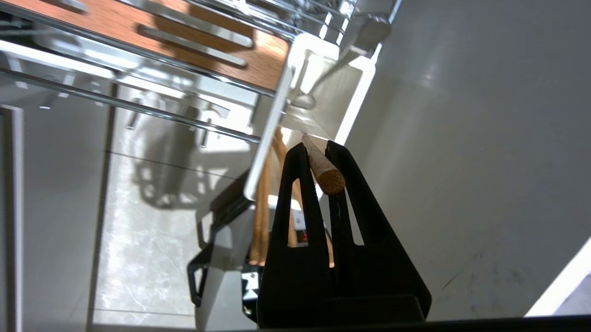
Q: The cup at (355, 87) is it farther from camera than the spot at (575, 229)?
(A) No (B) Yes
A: B
